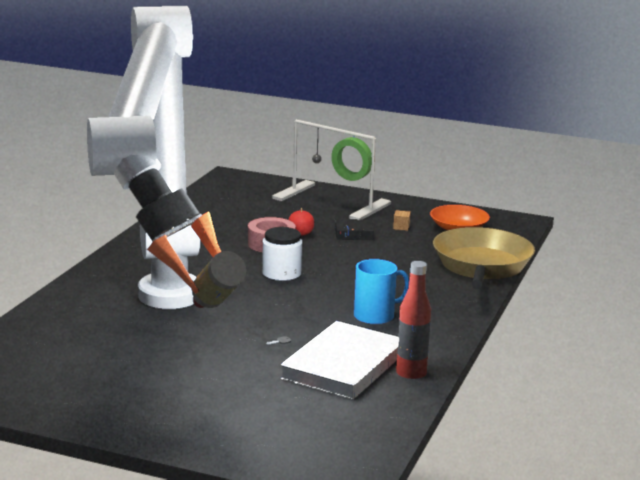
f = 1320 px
Q: is the camera less than 2.8 m away from the spot at pixel (594, 411)
Write 1 for yes and 0 for no.
A: 0
Q: How far off is the pan located at (483, 253) from the spot at pixel (347, 346), in m? Leave out the unit.
A: 0.68
Q: Camera distance of the book located at (342, 360), in m? Leave out the unit.
A: 2.58
Q: I want the one farther from the camera, the pan located at (483, 253) or the spot at pixel (104, 125).
A: pan located at (483, 253)
Q: Tell me how far into the scene the jar located at (282, 254) sits, measured from the camera. (in m) Leave out the unit.
A: 2.98
Q: The spot at pixel (227, 193) is how far from the camera, in m? Leave out the unit.
A: 3.55
Q: Which sits in front relative to the camera, the spot at pixel (317, 384) or the spot at pixel (437, 242)?
A: spot at pixel (317, 384)
